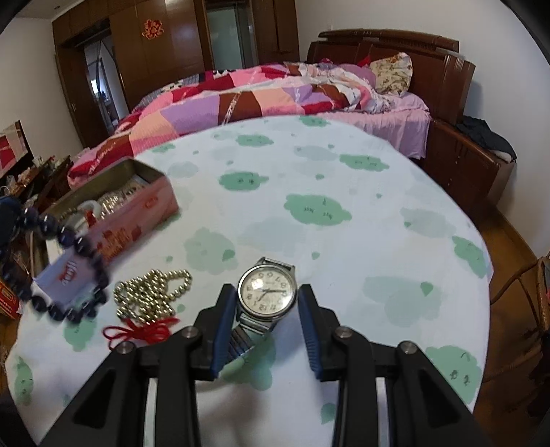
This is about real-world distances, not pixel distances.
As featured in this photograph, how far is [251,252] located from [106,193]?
0.907 ft

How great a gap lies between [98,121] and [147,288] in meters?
4.256

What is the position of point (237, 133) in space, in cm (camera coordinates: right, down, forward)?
(-6.9, -17.2, 39.4)

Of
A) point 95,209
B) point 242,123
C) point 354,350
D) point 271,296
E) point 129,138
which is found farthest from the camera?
point 129,138

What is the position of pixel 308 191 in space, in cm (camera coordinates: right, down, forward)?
(3.9, -3.7, 25.1)

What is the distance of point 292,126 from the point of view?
390mm

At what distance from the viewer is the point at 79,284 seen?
0.159 metres

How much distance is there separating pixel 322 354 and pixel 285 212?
17.1cm

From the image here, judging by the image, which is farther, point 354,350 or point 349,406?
point 354,350

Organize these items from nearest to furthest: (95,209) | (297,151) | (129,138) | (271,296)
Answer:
(271,296) < (95,209) < (297,151) < (129,138)

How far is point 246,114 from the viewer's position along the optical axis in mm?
842

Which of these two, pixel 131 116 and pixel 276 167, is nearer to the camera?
pixel 276 167

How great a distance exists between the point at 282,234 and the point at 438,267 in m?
0.150

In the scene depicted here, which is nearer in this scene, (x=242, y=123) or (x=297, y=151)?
(x=297, y=151)

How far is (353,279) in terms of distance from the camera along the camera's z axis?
6.45 inches

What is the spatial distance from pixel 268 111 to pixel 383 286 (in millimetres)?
895

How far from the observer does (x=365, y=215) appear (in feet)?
0.703

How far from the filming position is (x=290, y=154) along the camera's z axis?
31.8cm

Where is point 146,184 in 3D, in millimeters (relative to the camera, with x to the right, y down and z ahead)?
(-194, -61, 293)

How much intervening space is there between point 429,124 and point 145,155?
4.753 feet

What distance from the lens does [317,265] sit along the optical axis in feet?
0.584

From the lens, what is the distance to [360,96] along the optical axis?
0.954 m

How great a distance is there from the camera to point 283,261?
18.5 centimetres
